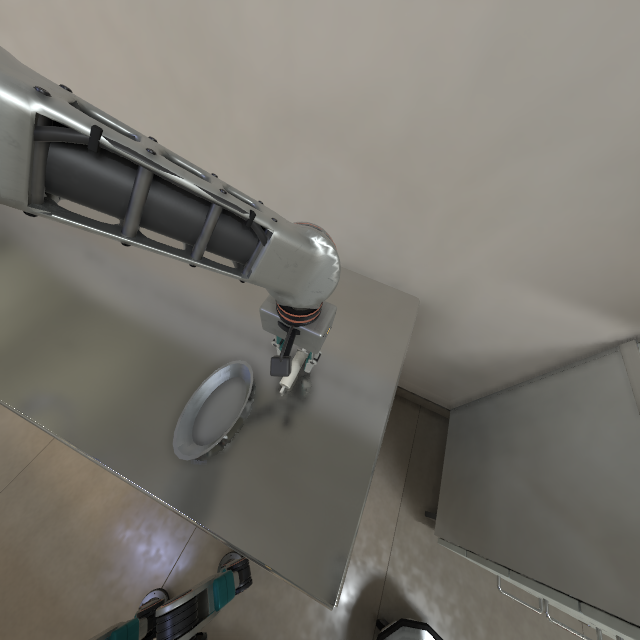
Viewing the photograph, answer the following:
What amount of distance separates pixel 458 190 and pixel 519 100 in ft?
0.475

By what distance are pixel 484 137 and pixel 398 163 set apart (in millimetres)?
149

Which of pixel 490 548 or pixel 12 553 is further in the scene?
pixel 12 553

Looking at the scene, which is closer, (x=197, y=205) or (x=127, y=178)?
(x=127, y=178)

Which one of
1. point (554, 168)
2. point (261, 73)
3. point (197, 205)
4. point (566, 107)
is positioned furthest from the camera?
point (261, 73)

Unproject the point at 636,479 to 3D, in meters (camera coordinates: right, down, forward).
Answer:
(0.619, 0.312, 0.468)

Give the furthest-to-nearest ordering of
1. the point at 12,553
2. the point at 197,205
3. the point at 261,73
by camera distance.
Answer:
the point at 12,553
the point at 261,73
the point at 197,205

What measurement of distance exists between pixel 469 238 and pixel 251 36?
0.594 meters

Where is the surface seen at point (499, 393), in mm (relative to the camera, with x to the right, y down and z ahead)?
(701, 287, 934)

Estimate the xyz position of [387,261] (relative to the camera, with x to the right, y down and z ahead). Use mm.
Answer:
(198, -171, 700)

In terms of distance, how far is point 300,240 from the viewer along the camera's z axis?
0.216 metres

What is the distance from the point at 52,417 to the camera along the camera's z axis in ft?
1.403

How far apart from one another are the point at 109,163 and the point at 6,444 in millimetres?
1652

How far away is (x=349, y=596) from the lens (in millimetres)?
904

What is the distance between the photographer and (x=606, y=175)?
15.44 inches

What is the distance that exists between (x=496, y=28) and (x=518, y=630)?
175.2 centimetres

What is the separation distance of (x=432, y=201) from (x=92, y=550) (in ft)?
5.306

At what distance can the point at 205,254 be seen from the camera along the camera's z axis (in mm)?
673

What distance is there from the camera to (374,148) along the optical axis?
0.499 m

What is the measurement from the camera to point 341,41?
40.2cm

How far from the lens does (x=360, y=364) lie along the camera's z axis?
545 mm

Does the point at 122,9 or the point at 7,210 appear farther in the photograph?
the point at 7,210

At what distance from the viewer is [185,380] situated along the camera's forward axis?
48.6 centimetres
